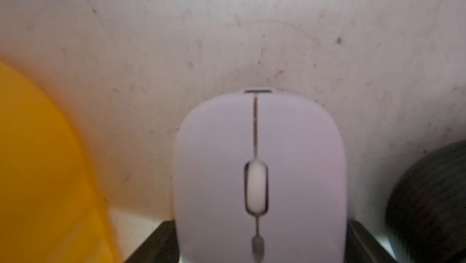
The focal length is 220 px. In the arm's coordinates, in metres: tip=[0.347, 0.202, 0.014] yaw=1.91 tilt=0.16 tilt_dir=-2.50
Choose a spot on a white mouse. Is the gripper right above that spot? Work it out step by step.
White mouse: pixel (261, 189)
Where the gripper would land: (267, 235)
Offset right in the picture ~ -0.001 m
Offset up in the picture ~ 0.033 m
Picture right, in the arm's axes = (cos(yaw), sin(yaw)) = (cos(1.91), sin(1.91)) = (-0.333, 0.943)
Picture up, in the arm's axes = (-sin(yaw), cos(yaw)) = (-0.943, -0.333)
Move = offset right * picture right + offset up * picture up = -0.001 * (-0.333, 0.943) + 0.033 * (-0.943, -0.333) = (-0.031, -0.012) m
New position = tip + move = (0.347, 0.202) + (-0.031, -0.012) = (0.316, 0.190) m
Distance to move = sqrt((-0.031)**2 + (-0.012)**2) = 0.033 m
Lined up (within 0.02 m)? 0.033 >= 0.02, so no
